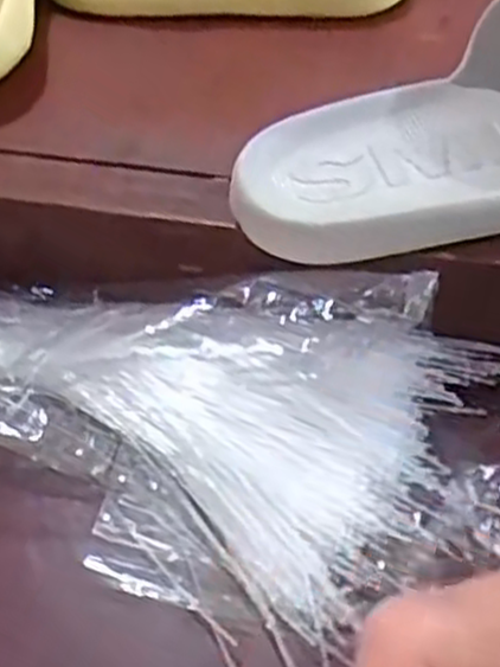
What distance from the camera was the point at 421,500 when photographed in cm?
39.5

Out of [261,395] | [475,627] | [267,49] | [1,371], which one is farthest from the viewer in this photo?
[267,49]

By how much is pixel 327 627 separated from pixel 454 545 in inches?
2.48

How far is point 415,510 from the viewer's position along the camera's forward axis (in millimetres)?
393

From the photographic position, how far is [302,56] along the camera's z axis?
0.54 meters

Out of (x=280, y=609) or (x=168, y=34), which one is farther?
(x=168, y=34)

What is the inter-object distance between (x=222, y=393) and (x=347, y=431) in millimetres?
60

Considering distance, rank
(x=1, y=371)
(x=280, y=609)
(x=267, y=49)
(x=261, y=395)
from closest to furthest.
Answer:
(x=280, y=609), (x=261, y=395), (x=1, y=371), (x=267, y=49)

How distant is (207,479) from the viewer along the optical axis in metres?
0.41

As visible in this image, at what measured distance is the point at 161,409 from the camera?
0.43m

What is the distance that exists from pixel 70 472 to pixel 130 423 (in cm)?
3.4

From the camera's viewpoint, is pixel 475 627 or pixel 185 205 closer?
pixel 475 627

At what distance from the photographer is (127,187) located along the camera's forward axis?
17.71 inches

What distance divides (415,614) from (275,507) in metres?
0.14

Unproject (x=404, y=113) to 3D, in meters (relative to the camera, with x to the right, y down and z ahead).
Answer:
(0.074, -0.106, 0.435)

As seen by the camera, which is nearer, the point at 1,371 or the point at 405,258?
the point at 405,258

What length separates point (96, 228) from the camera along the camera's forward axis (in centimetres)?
45.4

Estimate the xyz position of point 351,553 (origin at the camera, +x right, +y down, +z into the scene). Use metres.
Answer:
(0.042, 0.090, 0.383)

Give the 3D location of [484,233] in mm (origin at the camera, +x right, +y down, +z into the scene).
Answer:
(101, -43, 394)

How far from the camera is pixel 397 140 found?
0.42m

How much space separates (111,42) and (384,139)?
0.701 ft

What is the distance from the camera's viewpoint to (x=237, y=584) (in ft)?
1.26

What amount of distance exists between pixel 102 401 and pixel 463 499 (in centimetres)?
17.1
